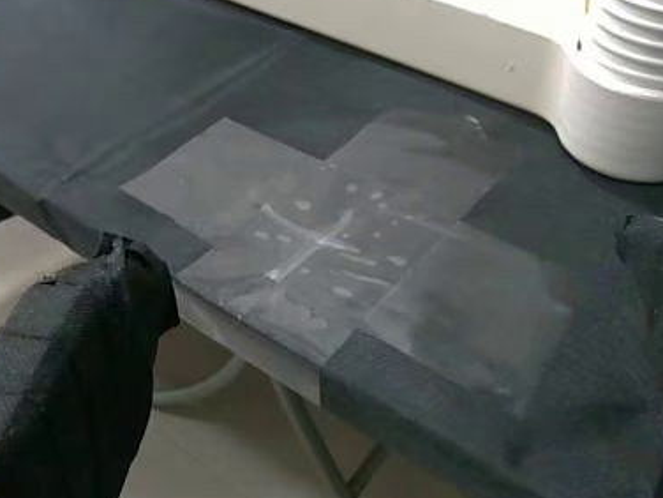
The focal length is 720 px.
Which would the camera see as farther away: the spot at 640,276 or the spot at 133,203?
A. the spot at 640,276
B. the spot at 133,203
B

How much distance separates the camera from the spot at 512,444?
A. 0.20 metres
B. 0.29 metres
A

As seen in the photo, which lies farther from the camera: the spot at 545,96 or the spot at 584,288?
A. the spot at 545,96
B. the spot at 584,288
A

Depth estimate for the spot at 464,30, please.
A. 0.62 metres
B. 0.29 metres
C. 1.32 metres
B

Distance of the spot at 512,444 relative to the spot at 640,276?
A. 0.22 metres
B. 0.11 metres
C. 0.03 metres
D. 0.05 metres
B

